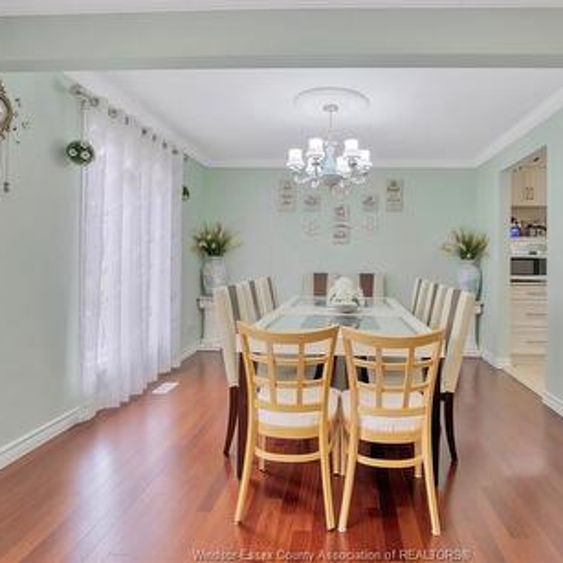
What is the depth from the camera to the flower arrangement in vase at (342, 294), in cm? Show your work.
Edge pixels: (326, 299), (363, 299)
Physical span across the view ≈ 28.7 cm
Span in pixels = 363 − 326 = 37 px
Focal length ≈ 460 px
Depth = focal length × physical span / span in pixels = 460 × 28.7 / 37 = 356.8 cm
